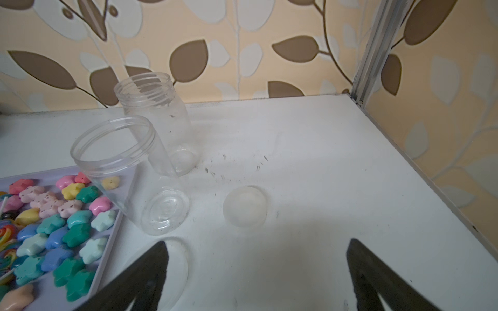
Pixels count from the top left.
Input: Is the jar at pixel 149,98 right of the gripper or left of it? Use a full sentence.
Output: Relative to my fingers, the jar at pixel 149,98 is on my left.
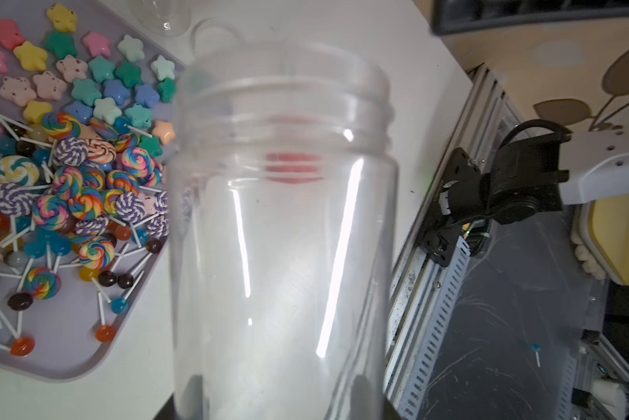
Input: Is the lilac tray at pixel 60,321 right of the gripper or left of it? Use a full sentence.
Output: Relative to my fingers, the lilac tray at pixel 60,321 is on my left.
